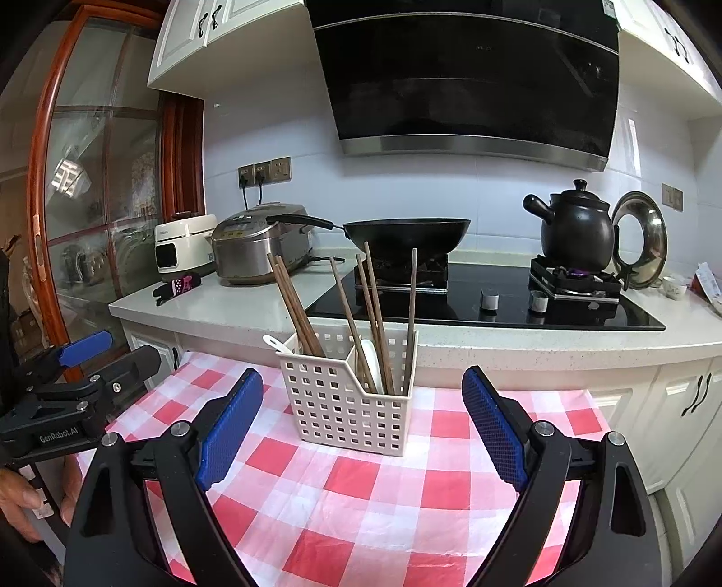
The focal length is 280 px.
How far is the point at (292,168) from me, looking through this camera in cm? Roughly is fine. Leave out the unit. 96
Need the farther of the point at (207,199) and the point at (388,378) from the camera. point at (207,199)
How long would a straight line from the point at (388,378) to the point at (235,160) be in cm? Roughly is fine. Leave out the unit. 113
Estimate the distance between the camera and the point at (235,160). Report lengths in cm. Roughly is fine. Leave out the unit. 101
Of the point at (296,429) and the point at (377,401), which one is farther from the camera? point at (296,429)
